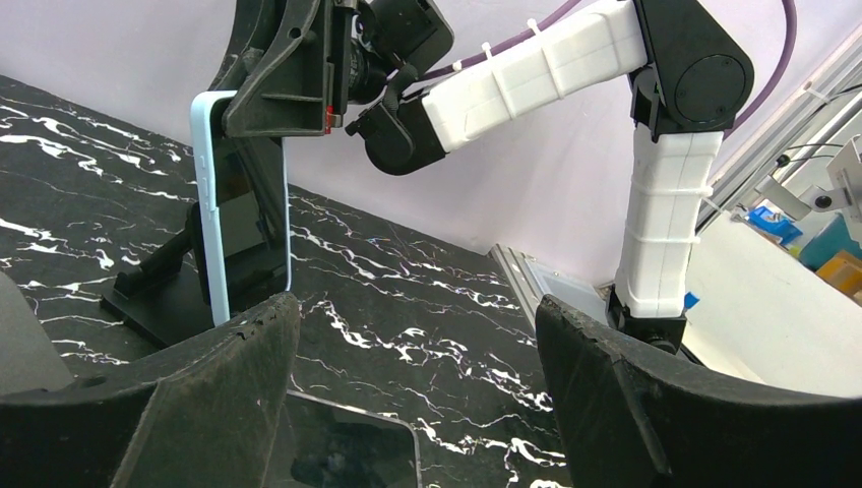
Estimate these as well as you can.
Prompt: How far do the fingertips need to slide left or right to match up with the upright light-blue phone seen at (243, 219), in mm? Answer in a sentence.
Response: The arm's lateral step to align the jaws with the upright light-blue phone seen at (243, 219) is 110 mm to the left.

Prompt: How far must I translate sideways so my jaws align with the black angled stand seen at (151, 295), in mm? Answer in a sentence.
Response: Seen from the wrist camera, the black angled stand seen at (151, 295) is offset from the fingertips by 202 mm to the left.

Prompt: How far does the hand have to reach forward to get level with the black angled stand seen at (151, 295), in mm? Answer in a sentence.
Response: In the gripper's forward direction, the gap from the tips to the black angled stand seen at (151, 295) measures 100 mm.

Prompt: Looking down the gripper's axis, how far ahead of the tips is the upright light-blue phone seen at (243, 219), in mm? Answer in a sentence.
Response: For the fingertips to be even with the upright light-blue phone seen at (243, 219), the arm must advance 108 mm.

